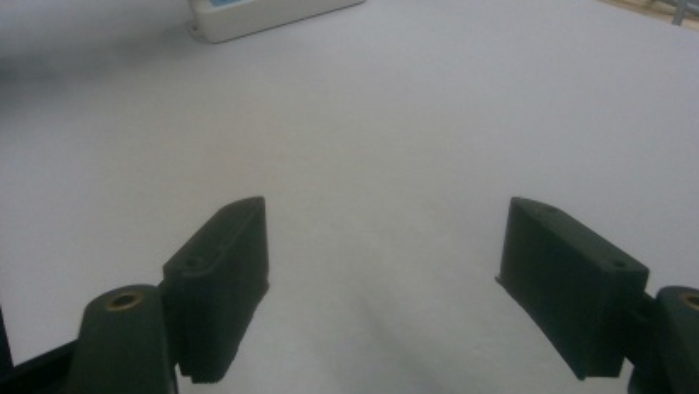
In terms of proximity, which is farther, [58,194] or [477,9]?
[477,9]

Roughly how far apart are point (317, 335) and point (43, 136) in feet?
0.795

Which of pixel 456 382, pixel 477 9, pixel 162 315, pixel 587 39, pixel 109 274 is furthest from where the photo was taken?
pixel 477 9

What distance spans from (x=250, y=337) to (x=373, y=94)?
182mm

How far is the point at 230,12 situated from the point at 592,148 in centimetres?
29.2

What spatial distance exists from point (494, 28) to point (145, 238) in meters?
0.316

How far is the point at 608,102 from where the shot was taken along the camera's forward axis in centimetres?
25.1

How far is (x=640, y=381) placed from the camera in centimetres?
7.0

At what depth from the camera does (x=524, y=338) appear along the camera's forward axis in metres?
0.157

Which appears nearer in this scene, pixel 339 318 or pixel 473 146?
pixel 339 318

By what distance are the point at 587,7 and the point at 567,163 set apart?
21.6cm

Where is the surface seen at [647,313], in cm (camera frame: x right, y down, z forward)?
(5.7, 2.2, 7.0)

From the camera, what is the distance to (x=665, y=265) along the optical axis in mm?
175

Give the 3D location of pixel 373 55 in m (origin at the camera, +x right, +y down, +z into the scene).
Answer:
(0.020, -0.116, 0.301)

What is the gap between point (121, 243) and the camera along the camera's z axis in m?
0.197

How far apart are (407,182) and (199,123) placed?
0.492 feet

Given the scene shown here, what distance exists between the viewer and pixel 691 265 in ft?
0.571

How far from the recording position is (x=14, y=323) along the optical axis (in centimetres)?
17.3

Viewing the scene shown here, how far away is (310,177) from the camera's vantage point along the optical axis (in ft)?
0.723

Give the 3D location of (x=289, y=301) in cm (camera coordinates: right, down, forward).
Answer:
(-2.8, 4.9, 17.3)

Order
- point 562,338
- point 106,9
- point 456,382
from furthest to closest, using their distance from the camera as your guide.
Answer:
point 106,9 → point 456,382 → point 562,338

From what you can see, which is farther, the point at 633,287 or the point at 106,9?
the point at 106,9

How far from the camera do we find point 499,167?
0.717 feet
